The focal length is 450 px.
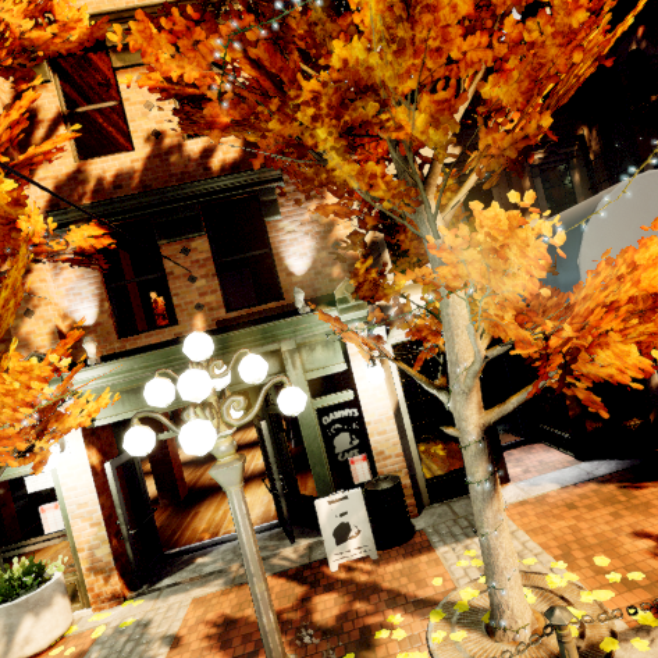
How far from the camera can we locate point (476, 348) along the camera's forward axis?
365 cm

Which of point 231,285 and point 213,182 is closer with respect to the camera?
point 213,182

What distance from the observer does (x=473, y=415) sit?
4385 mm

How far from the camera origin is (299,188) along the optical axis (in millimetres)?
4172

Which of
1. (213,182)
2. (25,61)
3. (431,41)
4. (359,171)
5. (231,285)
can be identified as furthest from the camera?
(231,285)

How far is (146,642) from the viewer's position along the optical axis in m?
6.13

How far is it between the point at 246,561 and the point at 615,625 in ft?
11.9

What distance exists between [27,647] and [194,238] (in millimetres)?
6388

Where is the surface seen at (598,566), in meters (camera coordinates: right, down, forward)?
(3.22, 2.83, 5.11)

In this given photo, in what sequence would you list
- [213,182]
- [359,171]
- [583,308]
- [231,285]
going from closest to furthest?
[583,308]
[359,171]
[213,182]
[231,285]

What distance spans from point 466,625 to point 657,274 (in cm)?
423

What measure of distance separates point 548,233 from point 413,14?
6.63 ft

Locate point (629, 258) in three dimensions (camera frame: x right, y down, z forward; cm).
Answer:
(191, -45, 273)

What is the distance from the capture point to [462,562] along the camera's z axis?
5872mm

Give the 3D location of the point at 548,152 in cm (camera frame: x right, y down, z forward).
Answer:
(418, -335, 823)

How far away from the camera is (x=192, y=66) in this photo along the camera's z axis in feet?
13.2

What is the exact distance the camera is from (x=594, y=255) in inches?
164

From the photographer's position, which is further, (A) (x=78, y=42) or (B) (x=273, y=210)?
(B) (x=273, y=210)

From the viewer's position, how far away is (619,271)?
9.02 feet

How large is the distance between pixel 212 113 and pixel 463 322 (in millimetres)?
3052

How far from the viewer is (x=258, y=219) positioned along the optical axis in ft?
73.5

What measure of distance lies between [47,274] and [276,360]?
12.8 feet

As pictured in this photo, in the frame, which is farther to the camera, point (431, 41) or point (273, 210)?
point (273, 210)
